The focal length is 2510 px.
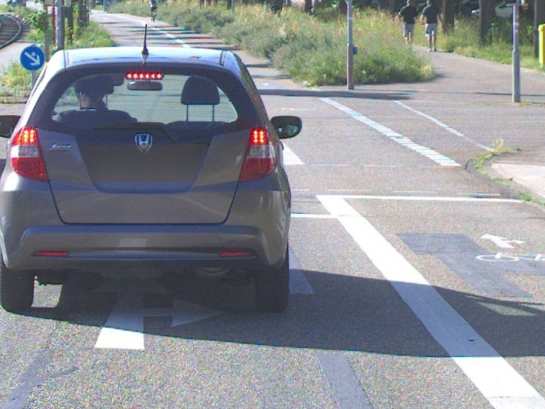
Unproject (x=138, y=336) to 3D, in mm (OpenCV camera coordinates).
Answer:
(-703, 690, 13166)

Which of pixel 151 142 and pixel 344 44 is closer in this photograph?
pixel 151 142

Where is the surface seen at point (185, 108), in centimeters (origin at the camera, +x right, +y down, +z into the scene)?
(-48, -52, 1376)

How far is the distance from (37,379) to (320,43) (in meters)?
65.7

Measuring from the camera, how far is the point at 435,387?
1139 centimetres

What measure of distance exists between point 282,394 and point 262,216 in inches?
110

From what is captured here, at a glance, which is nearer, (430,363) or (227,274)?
(430,363)

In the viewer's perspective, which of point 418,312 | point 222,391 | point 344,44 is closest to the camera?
point 222,391

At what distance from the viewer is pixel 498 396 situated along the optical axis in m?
11.1

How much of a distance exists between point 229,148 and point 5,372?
8.23ft

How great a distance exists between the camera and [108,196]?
1373 cm

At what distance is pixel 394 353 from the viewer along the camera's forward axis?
12.7 metres

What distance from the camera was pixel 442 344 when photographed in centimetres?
1322

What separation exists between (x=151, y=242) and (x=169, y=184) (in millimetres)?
331

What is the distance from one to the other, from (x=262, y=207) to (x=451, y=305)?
1.89 meters

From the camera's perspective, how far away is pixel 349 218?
22.7 meters

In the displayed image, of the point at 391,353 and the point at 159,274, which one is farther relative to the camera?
the point at 159,274

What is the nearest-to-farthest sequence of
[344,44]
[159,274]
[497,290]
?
[159,274], [497,290], [344,44]

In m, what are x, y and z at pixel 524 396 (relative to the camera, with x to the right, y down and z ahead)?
(1.11, 0.84, 11.16)

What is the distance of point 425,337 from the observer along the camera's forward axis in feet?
44.1

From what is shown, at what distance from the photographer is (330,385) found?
11.4 meters

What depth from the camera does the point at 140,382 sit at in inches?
449

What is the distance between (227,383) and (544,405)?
1.47 metres
